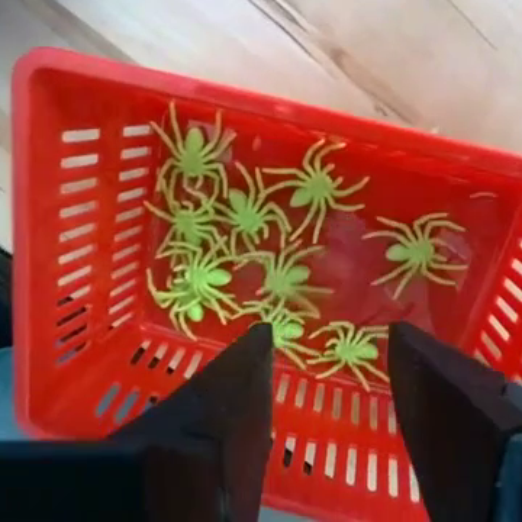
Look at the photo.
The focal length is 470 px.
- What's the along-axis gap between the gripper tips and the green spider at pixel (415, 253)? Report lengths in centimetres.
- roughly 6.0 cm
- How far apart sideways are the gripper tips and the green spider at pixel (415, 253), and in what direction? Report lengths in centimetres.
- 3.2 cm to the right
